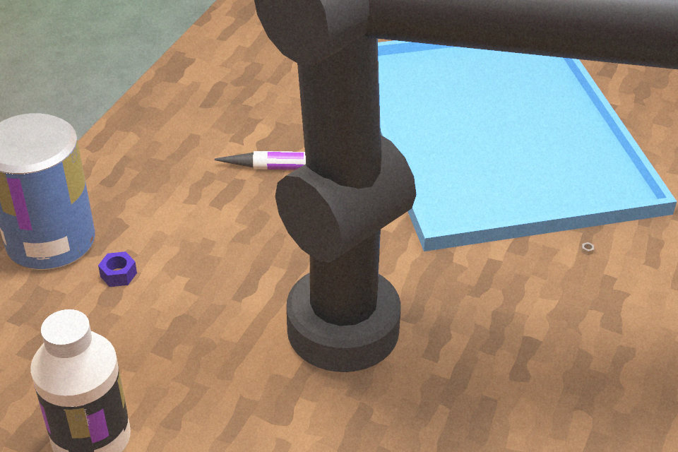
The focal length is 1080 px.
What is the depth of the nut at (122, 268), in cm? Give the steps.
Actual size ~ 2.9 cm
Endpoints: (98, 271), (136, 267)
Size in pixels = sqrt((136 - 98)**2 + (271 - 267)**2) = 38 px
Distance from the camera = focal length * actual size / size in pixels = 1080 * 2.9 / 38 = 82.4 cm
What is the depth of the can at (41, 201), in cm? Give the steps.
Actual size ~ 12.7 cm
Endpoints: (25, 113), (54, 268)
Size in pixels = sqrt((54 - 25)**2 + (268 - 113)**2) = 158 px
Distance from the camera = focal length * actual size / size in pixels = 1080 * 12.7 / 158 = 86.8 cm
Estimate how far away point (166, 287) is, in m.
0.869
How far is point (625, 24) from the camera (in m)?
0.625
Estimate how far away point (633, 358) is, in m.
0.818
